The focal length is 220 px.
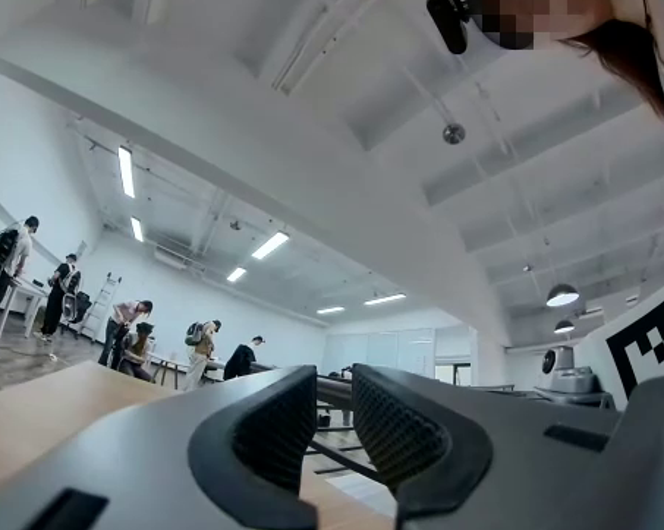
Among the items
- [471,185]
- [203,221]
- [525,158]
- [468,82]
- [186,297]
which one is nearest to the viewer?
[468,82]

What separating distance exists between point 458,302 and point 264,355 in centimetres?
523.8

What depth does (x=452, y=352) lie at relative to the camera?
17.234 ft

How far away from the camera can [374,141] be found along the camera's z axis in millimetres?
2551

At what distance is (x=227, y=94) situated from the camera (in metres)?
1.616

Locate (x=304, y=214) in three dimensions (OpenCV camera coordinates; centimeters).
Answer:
(-24.2, -43.8, 187.8)

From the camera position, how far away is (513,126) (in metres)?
2.000

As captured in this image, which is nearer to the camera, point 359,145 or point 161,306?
point 359,145

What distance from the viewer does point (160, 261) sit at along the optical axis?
210.34 inches

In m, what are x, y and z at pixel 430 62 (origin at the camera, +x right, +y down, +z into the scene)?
(0.991, -2.065, 1.649)

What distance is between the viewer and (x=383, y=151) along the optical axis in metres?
2.790

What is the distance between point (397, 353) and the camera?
18.358 ft

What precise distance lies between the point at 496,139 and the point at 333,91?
6.966ft

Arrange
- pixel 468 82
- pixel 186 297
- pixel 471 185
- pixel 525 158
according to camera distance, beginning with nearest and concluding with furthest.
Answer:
1. pixel 468 82
2. pixel 525 158
3. pixel 471 185
4. pixel 186 297

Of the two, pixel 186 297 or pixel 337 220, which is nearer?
pixel 337 220

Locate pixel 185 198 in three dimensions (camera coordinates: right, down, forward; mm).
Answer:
(-2981, -1345, 3936)

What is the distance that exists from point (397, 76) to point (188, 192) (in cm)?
392.0

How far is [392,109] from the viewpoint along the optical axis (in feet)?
7.400

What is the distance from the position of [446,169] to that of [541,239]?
2.662 m

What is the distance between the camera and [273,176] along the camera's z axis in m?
1.757

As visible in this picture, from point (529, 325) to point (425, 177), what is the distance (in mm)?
6388

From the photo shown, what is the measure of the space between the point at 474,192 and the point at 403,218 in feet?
4.817

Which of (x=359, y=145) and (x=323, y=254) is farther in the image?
(x=323, y=254)
